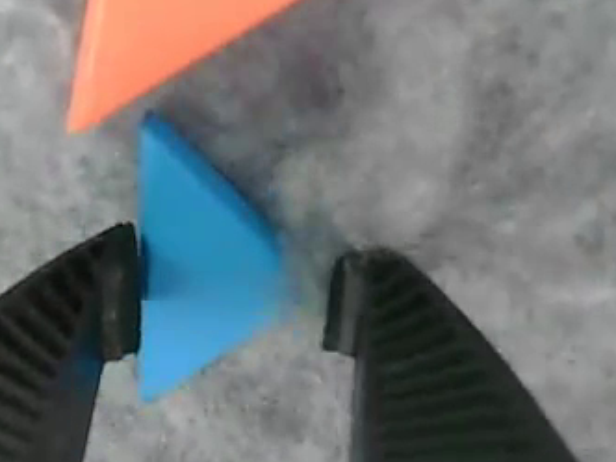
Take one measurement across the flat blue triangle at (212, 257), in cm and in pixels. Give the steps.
Actual size ≈ 2.0 cm
Edges: (141, 257), (282, 257)
Size in the image = 282 - 141 = 141 px
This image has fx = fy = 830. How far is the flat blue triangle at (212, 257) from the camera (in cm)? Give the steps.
Distance from the camera = focal length · actual size / size in the image = 830 · 2.0 / 141 = 11.8 cm
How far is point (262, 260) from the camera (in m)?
0.115
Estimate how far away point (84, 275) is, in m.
0.110
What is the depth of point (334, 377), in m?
0.135
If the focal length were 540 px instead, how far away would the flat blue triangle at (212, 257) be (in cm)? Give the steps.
Distance from the camera = focal length · actual size / size in the image = 540 · 2.0 / 141 = 7.7 cm
